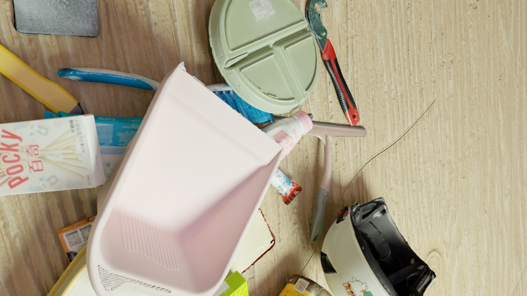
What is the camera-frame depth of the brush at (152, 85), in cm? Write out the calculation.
Opposite edges: (60, 69), (273, 119)
Actual size parallel to the image plane ≈ 33.0 cm
Size in pixels = √((273 - 60)² + (119 - 69)²) = 219 px
Focal length ≈ 380 px
Distance from the camera = focal length · actual size / size in pixels = 380 · 33.0 / 219 = 57.3 cm
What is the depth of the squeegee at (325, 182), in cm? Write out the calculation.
Opposite edges: (361, 126), (310, 241)
Actual size parallel to the image plane ≈ 25.1 cm
Size in pixels = √((361 - 310)² + (241 - 126)²) = 126 px
Distance from the camera = focal length · actual size / size in pixels = 380 · 25.1 / 126 = 75.7 cm
